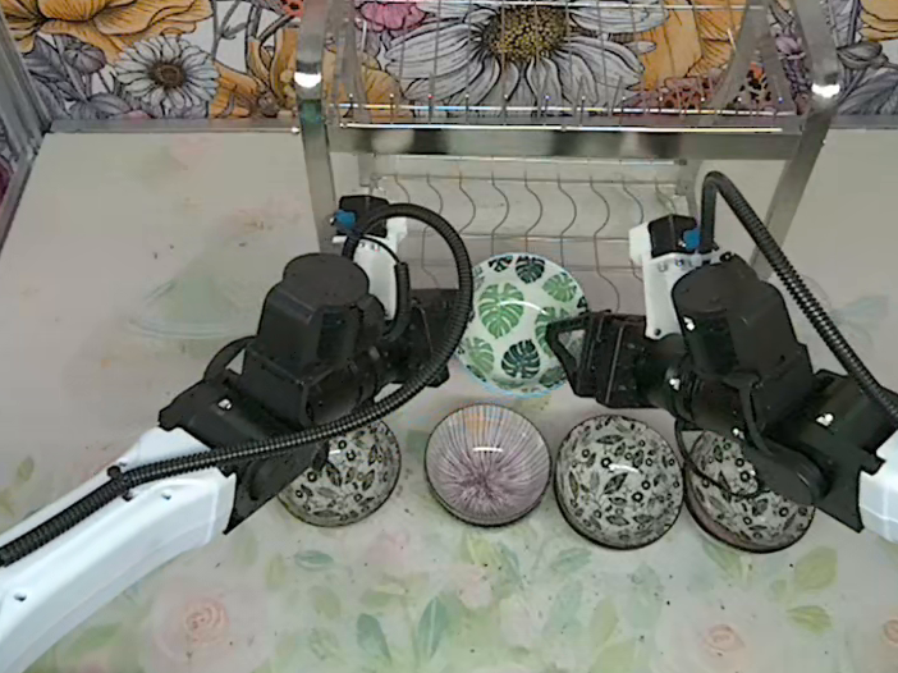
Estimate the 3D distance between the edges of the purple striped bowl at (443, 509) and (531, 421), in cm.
11.3
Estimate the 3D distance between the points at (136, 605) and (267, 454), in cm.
36.7
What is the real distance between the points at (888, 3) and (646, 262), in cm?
62.2
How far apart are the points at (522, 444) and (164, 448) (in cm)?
42.0
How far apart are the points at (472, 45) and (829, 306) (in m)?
0.507
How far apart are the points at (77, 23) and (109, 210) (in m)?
0.222
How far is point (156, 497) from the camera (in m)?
0.535
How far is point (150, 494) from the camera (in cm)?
53.3
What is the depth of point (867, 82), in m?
1.243
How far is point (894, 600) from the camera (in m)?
0.866
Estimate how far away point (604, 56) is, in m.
1.199
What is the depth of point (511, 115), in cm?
127.1
